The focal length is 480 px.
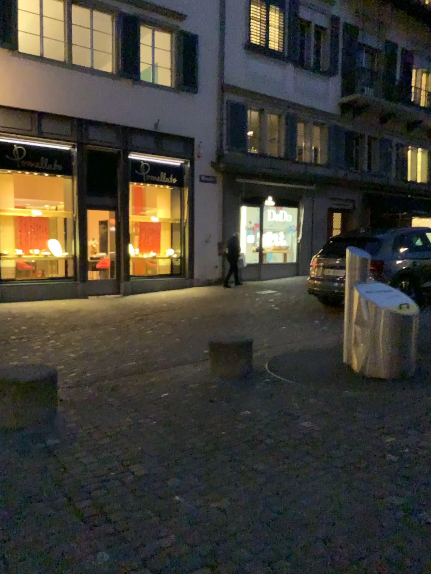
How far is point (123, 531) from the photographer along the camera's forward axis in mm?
2328

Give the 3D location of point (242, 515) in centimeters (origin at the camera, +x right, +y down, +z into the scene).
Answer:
(14, 119, 242)

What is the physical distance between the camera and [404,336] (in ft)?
15.8

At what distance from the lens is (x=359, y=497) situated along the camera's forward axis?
2.55 meters

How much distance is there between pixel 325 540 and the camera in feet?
7.23

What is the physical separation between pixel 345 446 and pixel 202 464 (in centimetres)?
98

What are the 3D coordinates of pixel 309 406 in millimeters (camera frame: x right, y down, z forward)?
(807, 1062, 4059)

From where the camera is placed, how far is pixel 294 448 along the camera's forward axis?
3221 mm

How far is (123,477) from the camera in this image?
2.89 meters

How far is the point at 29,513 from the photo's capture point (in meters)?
2.53

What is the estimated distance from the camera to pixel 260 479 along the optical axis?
279 cm

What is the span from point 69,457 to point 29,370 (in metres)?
1.20

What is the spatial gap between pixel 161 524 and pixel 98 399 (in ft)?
7.21

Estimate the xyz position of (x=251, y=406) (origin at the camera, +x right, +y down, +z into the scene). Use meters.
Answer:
(0.32, 1.08, 4.14)

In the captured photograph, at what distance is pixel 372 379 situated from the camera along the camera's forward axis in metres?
4.73
